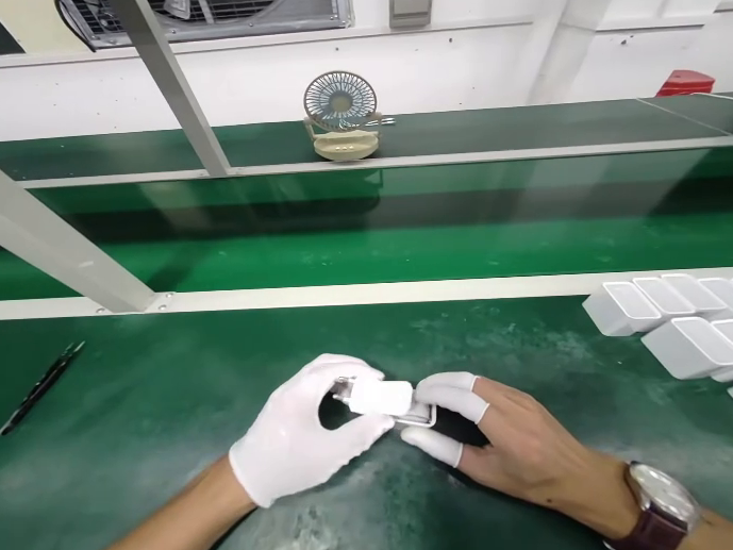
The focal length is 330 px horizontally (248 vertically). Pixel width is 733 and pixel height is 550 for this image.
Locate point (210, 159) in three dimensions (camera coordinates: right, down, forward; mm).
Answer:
(-333, -325, 661)

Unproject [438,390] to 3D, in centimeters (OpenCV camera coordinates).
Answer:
(5.6, 11.8, 28.1)

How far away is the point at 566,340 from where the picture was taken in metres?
0.395

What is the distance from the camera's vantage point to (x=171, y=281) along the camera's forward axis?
1.610ft

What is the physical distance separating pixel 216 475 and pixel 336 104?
2.472 ft

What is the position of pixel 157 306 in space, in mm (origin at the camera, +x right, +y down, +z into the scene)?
(-285, 55, 451)

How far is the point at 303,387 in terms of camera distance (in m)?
0.281

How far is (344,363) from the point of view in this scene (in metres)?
0.299

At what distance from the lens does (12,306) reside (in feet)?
1.483

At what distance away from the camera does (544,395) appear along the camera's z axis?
35.6 cm

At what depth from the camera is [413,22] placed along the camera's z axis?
4.934ft

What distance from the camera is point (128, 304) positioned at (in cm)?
42.2

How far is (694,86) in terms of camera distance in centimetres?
185.2
